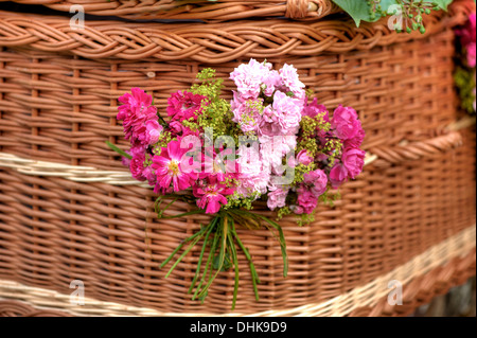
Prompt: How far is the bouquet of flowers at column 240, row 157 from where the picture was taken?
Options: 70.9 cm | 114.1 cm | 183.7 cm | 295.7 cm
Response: 70.9 cm

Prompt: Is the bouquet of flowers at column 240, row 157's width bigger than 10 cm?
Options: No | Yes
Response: Yes

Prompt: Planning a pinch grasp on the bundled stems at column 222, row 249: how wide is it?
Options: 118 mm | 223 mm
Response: 118 mm

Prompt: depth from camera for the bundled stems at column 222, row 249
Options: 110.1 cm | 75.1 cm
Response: 75.1 cm

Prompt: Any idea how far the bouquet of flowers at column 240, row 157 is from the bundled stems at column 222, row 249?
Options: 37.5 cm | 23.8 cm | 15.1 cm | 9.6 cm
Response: 9.6 cm

